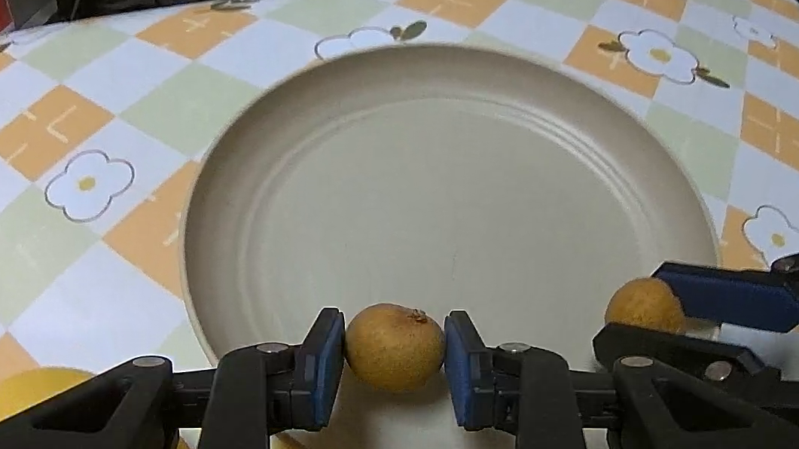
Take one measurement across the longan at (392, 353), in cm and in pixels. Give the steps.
Actual span ≈ 2.3 cm
Endpoints: (385, 391), (402, 306)
Apparent span = √((402 − 385)² + (391 − 306)²) = 87 px
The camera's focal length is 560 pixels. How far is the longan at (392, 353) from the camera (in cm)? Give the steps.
Depth = focal length × actual span ÷ apparent span = 560 × 2.3 ÷ 87 = 14.8 cm
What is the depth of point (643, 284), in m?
0.167
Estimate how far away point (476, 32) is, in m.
0.317
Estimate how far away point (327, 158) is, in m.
0.230
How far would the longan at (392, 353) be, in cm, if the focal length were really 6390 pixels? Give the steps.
Depth = focal length × actual span ÷ apparent span = 6390 × 2.3 ÷ 87 = 168.9 cm
